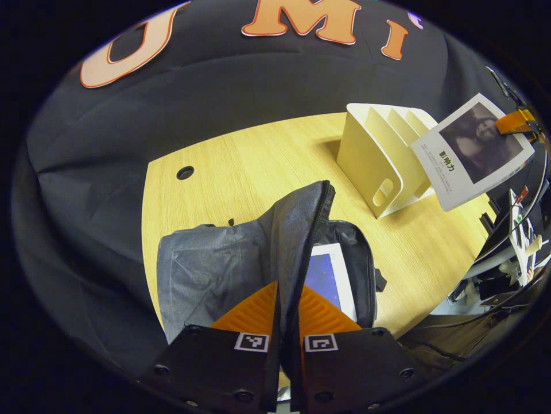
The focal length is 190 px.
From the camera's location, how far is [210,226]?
0.384m

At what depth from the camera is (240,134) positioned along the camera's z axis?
0.597 m

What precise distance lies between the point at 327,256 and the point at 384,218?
19.8 centimetres

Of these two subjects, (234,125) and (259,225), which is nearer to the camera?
(259,225)

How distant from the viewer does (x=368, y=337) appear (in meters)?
0.055

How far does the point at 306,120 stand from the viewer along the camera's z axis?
645mm

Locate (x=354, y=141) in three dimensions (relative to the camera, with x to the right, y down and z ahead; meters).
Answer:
(0.182, -0.172, 0.372)

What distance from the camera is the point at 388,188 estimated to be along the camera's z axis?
1.226 ft

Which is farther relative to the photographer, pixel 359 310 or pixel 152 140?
pixel 152 140

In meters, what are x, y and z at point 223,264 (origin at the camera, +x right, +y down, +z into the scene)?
(-0.097, 0.120, 0.314)

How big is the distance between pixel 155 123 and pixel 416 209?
32.45 inches

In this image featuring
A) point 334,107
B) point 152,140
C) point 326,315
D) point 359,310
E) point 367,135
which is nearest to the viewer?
point 326,315

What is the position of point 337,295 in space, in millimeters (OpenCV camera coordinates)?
(108, 176, 275)

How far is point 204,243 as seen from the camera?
340 mm

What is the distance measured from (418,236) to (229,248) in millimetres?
451

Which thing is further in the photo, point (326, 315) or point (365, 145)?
point (365, 145)

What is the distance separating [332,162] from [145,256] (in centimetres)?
57.8

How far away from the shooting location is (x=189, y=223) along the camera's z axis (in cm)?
40.0

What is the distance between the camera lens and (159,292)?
0.897 feet

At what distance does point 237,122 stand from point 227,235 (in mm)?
447

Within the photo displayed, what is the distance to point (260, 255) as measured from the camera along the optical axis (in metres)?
0.322

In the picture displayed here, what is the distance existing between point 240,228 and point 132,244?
68.7cm

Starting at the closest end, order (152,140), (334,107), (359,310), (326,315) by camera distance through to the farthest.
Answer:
(326,315), (359,310), (152,140), (334,107)
